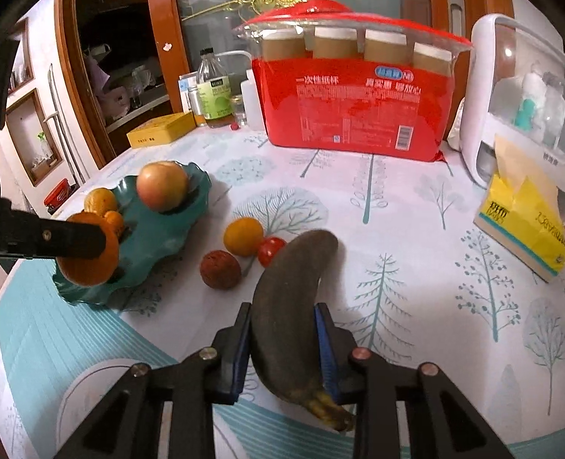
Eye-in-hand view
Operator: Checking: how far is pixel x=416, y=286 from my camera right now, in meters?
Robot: The camera is 0.165 meters from pixel x=416, y=286.
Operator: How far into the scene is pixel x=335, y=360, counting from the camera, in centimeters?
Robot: It's 7.0 centimeters away.
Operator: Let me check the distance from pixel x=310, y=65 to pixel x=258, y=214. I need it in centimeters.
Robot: Around 20.3 centimeters.
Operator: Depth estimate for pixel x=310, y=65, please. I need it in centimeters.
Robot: Estimated at 24.3 centimeters.
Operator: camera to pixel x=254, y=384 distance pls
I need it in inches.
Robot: It's about 5.0 inches away.
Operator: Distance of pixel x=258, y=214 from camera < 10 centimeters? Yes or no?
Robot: no
